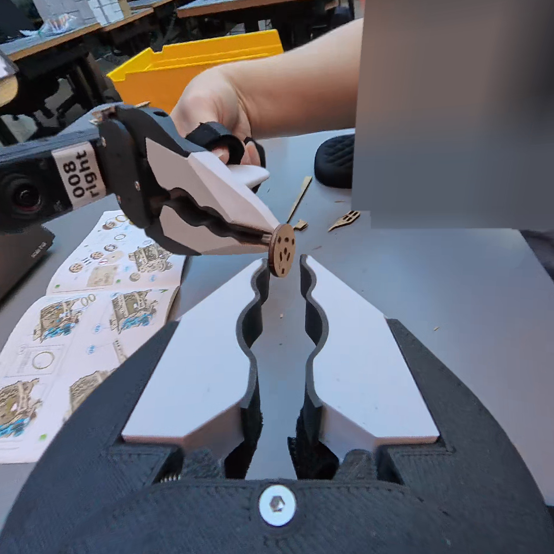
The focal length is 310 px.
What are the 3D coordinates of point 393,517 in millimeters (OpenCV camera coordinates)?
(18, 38, 47)

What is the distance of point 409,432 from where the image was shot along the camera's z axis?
0.205 ft

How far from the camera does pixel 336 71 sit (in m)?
0.265

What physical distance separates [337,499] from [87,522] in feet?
0.129

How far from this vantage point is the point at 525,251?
0.280 m

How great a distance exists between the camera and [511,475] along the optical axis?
5.4 centimetres

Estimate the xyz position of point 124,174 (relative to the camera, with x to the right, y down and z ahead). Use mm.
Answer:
(-103, -69, 219)

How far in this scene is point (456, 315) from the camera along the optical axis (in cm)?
24.3

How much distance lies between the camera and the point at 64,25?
2319 mm

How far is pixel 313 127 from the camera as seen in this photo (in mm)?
297

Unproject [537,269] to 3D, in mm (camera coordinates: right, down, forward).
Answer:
(228, -6, 265)

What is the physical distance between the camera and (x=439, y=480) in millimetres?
54

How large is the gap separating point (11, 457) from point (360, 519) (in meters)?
0.268

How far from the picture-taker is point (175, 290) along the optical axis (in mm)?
301
